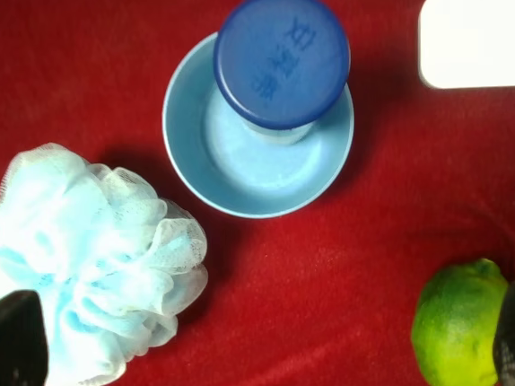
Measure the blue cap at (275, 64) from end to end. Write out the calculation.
Real size ≈ 4.8 cm
Endpoints: (233, 107), (329, 11)
Size in the image = √((329 − 233)² + (107 − 11)²) = 136 px
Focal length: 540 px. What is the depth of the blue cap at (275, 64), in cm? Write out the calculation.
Depth = focal length × real size / size in the image = 540 × 4.8 / 136 = 19.1 cm
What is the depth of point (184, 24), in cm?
36.7
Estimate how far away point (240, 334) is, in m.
0.38
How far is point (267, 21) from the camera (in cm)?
19.3
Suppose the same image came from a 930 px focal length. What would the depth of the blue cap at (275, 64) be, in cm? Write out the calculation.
Depth = focal length × real size / size in the image = 930 × 4.8 / 136 = 32.8 cm
